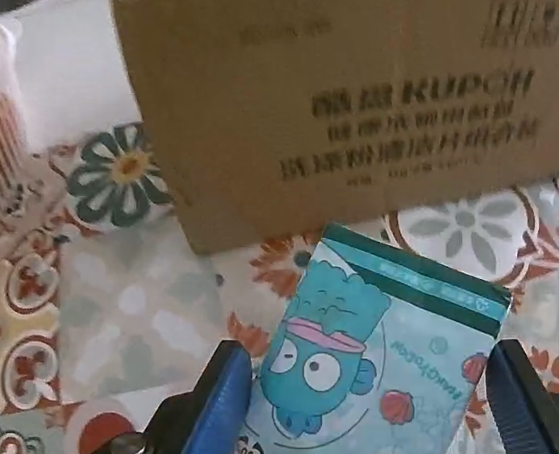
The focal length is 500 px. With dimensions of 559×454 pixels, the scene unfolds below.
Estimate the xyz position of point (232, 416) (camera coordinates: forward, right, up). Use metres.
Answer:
(0.106, -0.012, -0.042)

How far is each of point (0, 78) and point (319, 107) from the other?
0.213m

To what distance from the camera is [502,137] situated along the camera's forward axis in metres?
0.230

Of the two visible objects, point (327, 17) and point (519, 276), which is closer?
point (327, 17)

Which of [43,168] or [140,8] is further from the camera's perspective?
[43,168]

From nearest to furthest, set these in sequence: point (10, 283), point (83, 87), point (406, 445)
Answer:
point (406, 445) → point (10, 283) → point (83, 87)

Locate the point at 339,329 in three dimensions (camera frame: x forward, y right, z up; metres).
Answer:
(0.117, 0.014, -0.025)

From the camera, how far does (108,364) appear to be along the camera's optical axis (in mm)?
233

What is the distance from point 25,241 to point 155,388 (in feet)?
0.451

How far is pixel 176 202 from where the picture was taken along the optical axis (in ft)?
0.741

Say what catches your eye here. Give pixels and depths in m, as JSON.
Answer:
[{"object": "open cardboard box", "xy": [374, 39], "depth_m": 0.174}, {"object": "blue-green tissue pack", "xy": [366, 394], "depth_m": 0.109}]

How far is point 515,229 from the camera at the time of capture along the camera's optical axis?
0.835 feet

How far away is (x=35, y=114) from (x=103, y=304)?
203mm

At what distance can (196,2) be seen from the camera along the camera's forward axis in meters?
0.151

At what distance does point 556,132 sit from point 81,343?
27.6 cm

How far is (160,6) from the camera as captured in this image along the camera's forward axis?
150 millimetres

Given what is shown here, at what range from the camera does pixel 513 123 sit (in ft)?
0.730

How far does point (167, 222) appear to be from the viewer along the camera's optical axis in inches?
11.12
